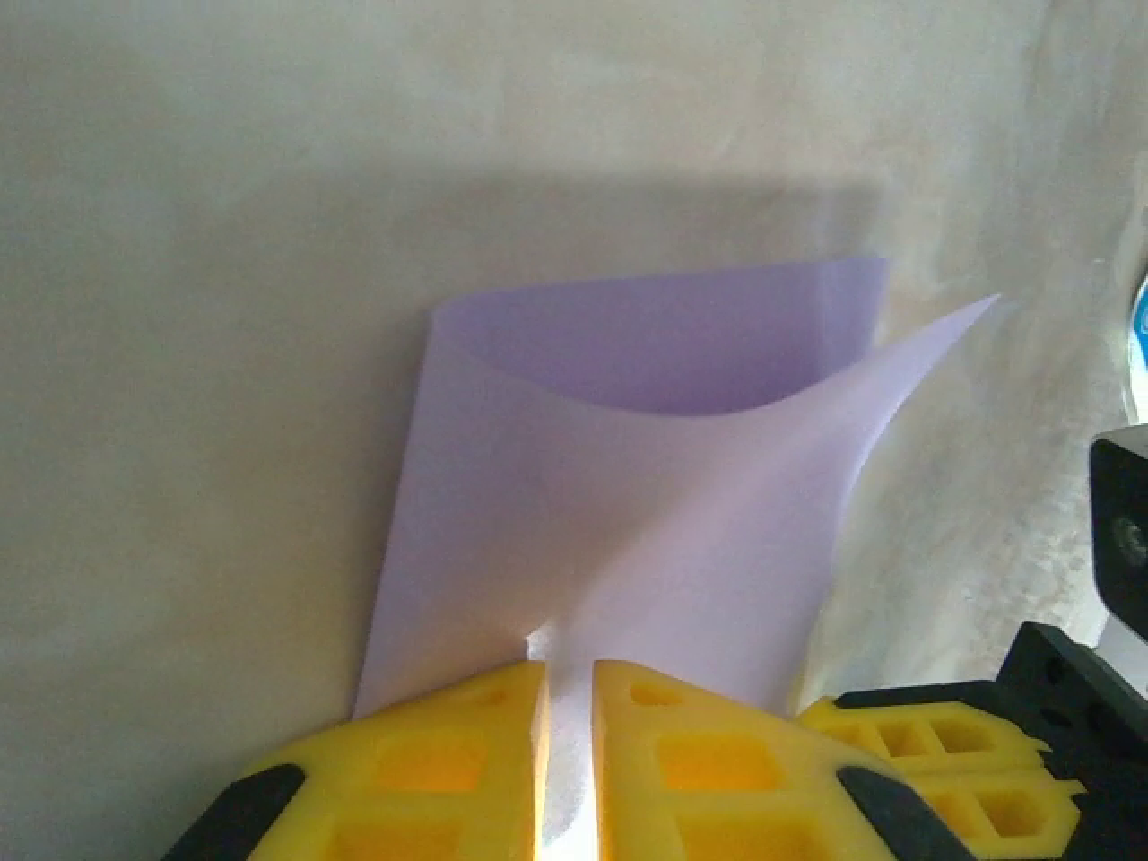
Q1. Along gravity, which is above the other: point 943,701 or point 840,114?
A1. point 943,701

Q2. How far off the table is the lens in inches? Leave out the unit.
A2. 2.3

